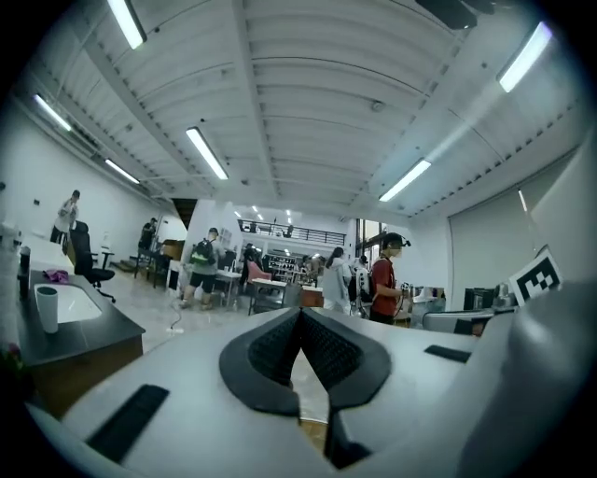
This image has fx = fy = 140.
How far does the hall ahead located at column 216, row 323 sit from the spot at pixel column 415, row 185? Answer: Around 4.34 metres.
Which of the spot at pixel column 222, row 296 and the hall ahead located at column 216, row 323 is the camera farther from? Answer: The spot at pixel column 222, row 296.
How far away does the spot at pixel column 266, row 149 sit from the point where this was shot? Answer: Around 1.91 metres.
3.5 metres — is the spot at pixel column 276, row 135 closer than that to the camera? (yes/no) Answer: Yes.
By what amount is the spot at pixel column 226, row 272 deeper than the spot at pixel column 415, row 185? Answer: Around 0.75 metres.
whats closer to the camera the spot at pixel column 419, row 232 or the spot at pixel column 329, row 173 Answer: The spot at pixel column 329, row 173.
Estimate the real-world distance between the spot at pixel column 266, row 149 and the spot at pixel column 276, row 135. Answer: Around 0.27 metres.
